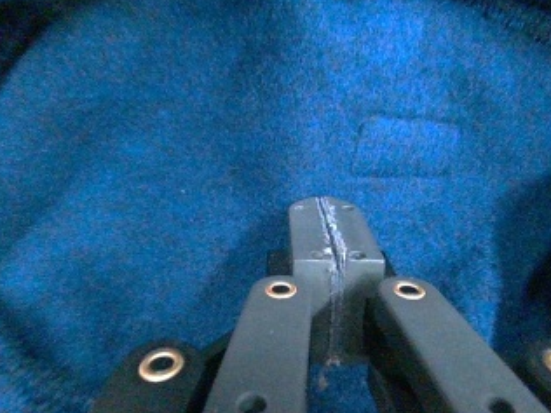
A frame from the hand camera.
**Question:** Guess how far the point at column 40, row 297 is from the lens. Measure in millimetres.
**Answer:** 141 millimetres.

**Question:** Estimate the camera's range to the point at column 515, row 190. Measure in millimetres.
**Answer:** 142 millimetres.

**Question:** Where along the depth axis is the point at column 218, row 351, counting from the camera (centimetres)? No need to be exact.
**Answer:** 7 centimetres.

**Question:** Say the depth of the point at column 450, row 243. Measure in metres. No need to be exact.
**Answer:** 0.14 metres.

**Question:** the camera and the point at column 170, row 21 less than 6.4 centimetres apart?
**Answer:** No.

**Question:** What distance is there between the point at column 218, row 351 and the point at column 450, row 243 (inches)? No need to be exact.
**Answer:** 4 inches.

